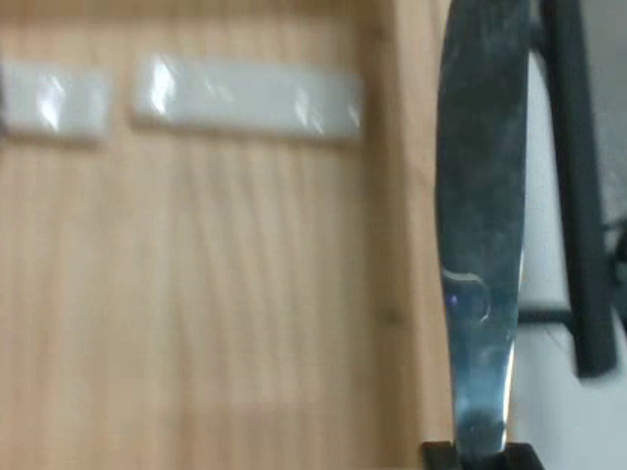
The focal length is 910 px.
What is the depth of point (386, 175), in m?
0.444
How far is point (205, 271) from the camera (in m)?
0.435
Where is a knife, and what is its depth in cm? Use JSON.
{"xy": [481, 115], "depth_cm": 17.0}
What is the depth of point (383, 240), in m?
0.438
